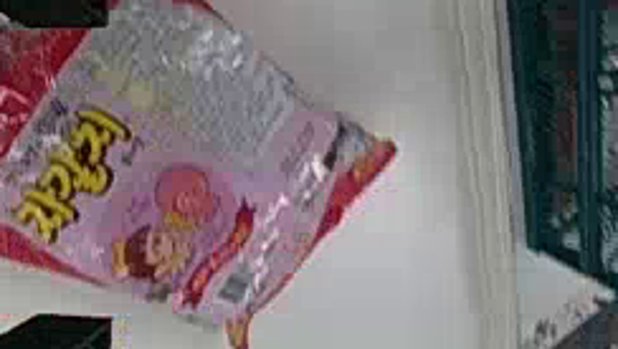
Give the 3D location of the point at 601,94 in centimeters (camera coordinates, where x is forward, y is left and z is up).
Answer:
(40.6, -21.8, 6.0)

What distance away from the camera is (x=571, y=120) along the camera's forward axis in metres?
0.46

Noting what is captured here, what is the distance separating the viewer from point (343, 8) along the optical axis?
14.51 inches

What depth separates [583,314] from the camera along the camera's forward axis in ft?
7.32

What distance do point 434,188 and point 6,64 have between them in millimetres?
330

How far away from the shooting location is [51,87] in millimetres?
265

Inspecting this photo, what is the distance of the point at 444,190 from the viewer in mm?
472

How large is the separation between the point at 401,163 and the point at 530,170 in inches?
5.63

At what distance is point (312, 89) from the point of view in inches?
14.91

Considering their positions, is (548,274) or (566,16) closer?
(566,16)

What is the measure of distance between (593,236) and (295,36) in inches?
12.53

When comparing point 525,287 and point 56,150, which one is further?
point 525,287

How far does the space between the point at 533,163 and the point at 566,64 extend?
0.10 m

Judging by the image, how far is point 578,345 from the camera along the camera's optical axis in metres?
2.29

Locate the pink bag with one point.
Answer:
(186, 160)

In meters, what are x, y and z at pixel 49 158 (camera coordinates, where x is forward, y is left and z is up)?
(0.273, 0.129, 0.008)

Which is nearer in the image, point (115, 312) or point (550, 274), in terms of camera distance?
point (115, 312)

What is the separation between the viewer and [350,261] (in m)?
0.45
